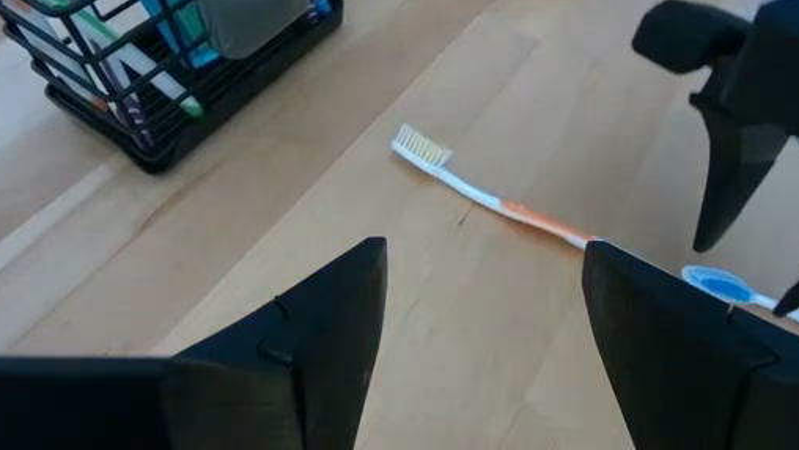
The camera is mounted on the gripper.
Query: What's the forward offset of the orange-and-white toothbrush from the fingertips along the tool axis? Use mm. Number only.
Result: 175
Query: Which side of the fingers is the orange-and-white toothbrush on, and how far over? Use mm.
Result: left by 24
